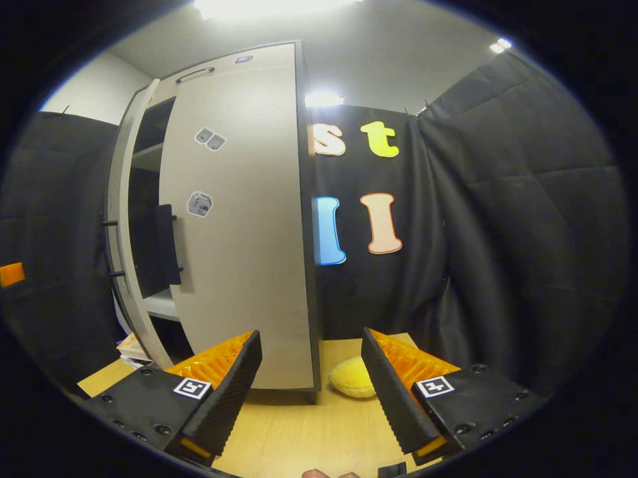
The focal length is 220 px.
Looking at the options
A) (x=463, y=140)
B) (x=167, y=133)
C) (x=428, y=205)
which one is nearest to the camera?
(x=167, y=133)

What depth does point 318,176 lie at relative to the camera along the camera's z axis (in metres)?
0.901

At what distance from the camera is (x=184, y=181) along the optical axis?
0.276 metres

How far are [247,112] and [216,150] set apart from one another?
93mm

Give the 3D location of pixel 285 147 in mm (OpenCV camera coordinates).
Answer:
(-51, -164, 303)

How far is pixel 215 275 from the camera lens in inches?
12.13

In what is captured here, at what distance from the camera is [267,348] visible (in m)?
0.344

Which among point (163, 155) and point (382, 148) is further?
point (382, 148)

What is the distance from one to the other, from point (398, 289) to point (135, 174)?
3.830ft

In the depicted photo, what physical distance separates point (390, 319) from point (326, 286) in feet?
1.314

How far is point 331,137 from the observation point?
0.940m

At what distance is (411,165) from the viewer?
1.013 metres

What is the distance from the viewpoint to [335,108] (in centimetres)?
98.1

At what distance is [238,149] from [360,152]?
2.734 ft

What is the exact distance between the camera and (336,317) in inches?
34.35

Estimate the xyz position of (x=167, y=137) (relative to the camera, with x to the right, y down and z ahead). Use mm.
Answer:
(-264, -206, 258)

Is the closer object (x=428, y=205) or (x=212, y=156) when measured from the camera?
(x=212, y=156)
